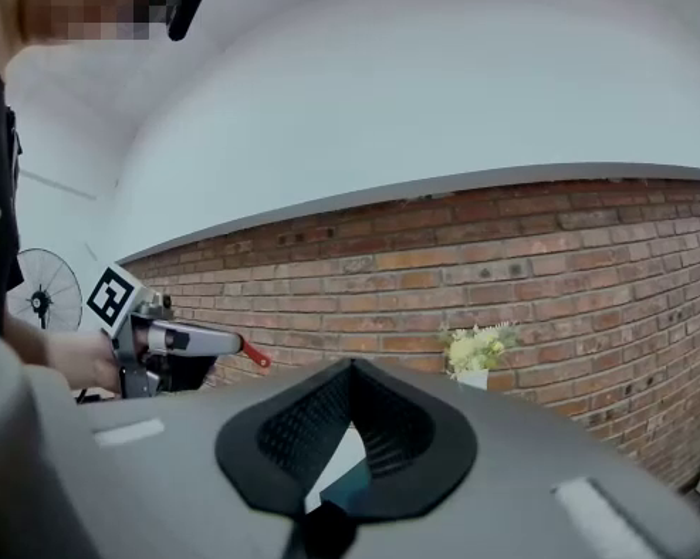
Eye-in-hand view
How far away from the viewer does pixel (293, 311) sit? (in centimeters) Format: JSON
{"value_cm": 72}
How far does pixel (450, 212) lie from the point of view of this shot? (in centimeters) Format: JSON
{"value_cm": 56}
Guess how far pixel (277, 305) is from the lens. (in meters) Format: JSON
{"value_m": 0.75}
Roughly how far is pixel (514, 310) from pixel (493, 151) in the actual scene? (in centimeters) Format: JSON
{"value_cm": 41}
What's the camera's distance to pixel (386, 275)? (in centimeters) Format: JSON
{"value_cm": 62}
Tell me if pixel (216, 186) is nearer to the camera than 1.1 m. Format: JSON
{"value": true}
